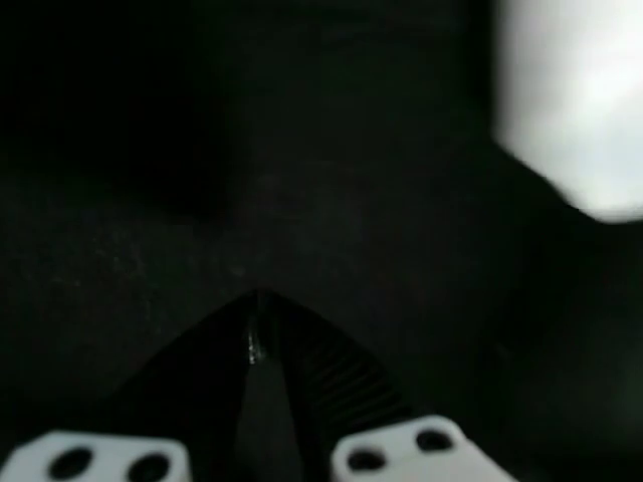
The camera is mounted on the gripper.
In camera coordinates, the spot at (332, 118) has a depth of 15.8 cm.
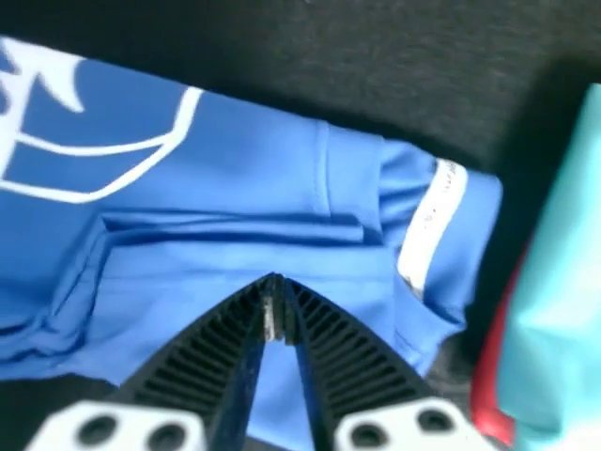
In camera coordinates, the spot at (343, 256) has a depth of 16.2 cm.
